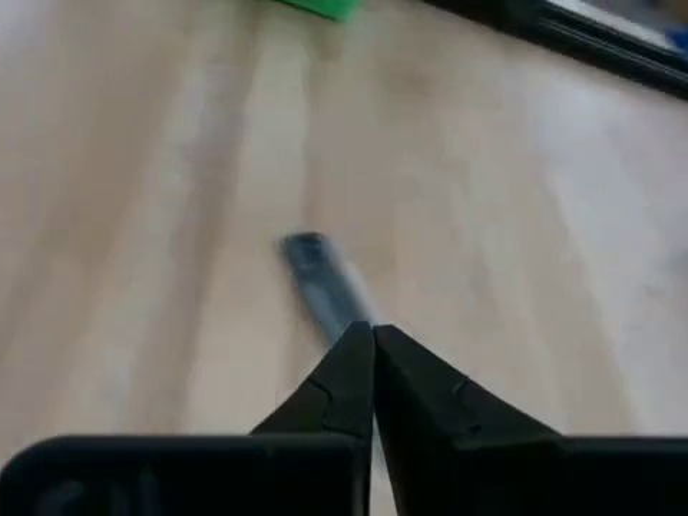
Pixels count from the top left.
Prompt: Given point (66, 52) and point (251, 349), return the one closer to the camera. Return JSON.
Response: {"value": "point (251, 349)"}

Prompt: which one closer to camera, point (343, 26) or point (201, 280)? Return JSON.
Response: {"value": "point (201, 280)"}

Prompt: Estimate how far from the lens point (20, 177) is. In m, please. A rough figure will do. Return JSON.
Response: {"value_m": 0.20}

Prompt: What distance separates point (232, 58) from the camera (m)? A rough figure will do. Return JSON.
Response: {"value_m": 0.30}

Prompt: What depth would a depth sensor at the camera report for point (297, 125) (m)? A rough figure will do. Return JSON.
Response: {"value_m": 0.28}

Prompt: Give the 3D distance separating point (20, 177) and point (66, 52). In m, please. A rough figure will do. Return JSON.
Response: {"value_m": 0.09}

